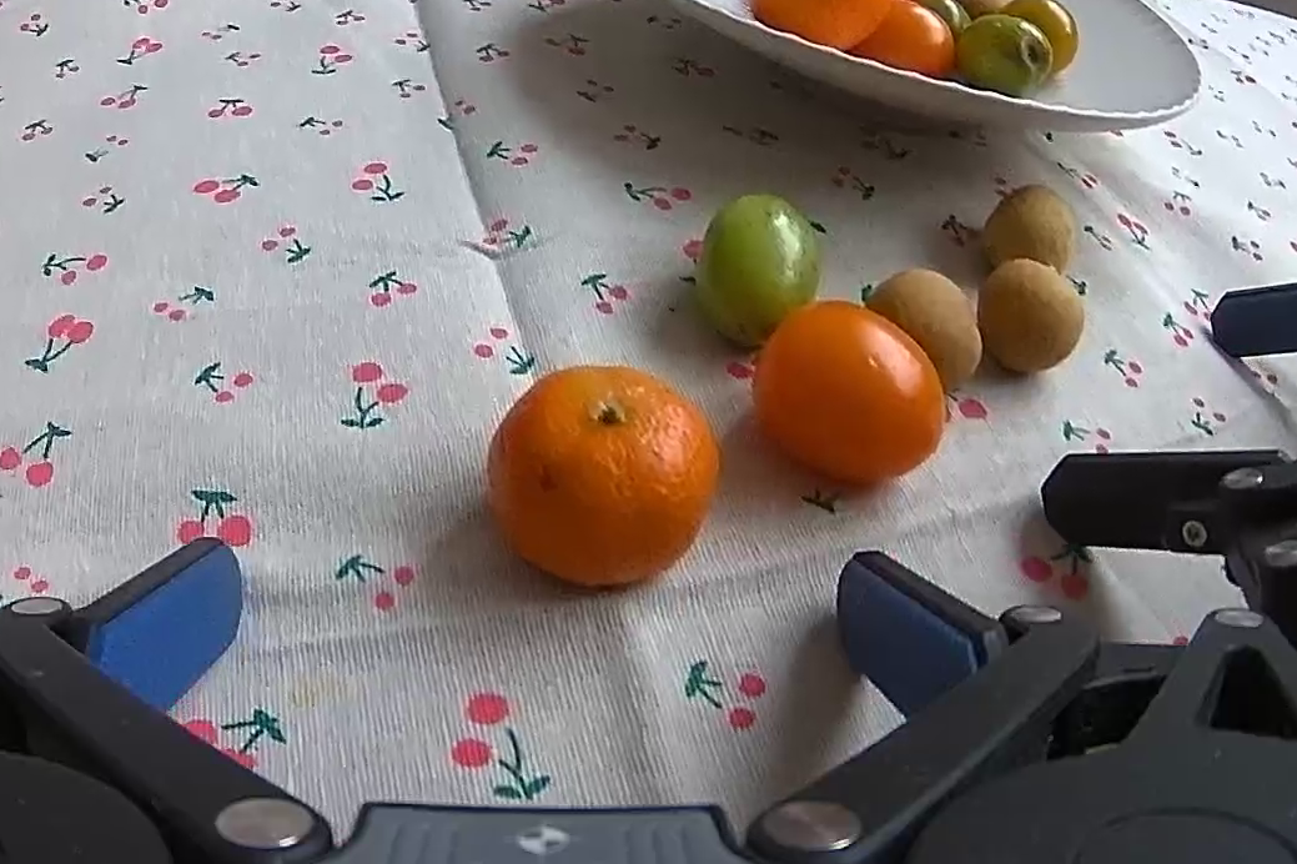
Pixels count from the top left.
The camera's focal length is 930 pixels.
From the image, the width of the mandarin is estimated at 36 millimetres.
In camera coordinates, the mandarin has a depth of 139 millimetres.
